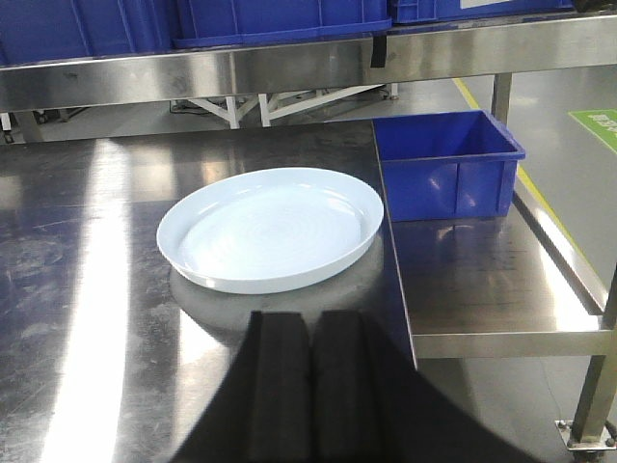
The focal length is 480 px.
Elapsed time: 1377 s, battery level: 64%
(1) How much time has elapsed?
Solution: 1377 seconds have elapsed.
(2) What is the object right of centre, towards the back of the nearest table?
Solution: A blue plastic bin
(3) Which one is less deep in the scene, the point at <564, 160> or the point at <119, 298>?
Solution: the point at <119, 298>
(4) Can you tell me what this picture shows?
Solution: A shallow white oval dish sits on a shiny metal table in front of a dark gripper, with blue bins and another metal table behind it.
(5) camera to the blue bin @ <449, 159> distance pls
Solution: approx. 109.8 centimeters
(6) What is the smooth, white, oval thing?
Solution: It is a shallow, empty dish or tray.
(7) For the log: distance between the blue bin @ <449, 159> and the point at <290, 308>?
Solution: approx. 87.1 centimeters
